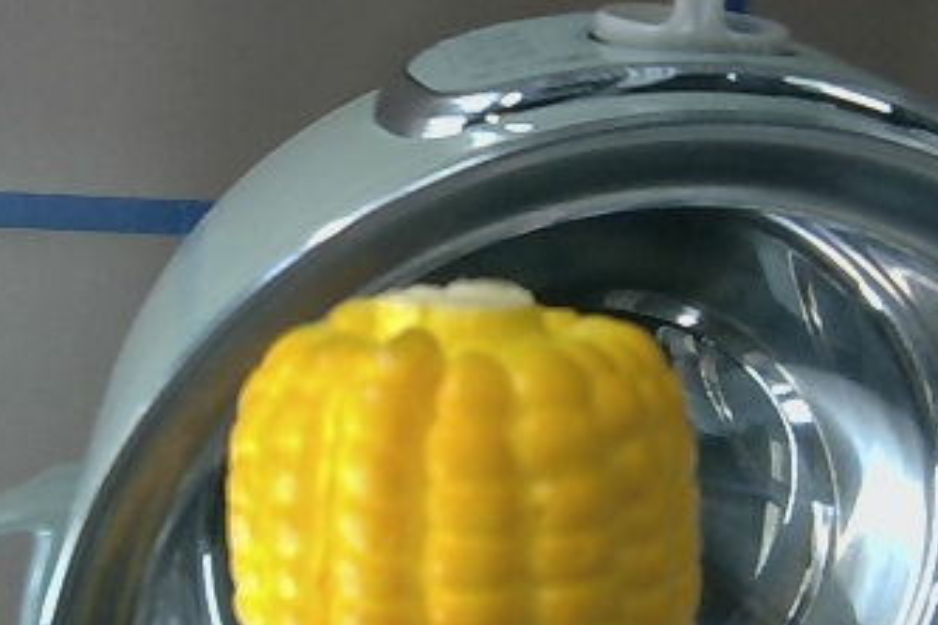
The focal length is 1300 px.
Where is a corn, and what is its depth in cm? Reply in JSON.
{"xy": [460, 502], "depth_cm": 12.2}
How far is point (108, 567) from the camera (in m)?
0.236
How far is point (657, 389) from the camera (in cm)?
13.3
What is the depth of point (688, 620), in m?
0.135
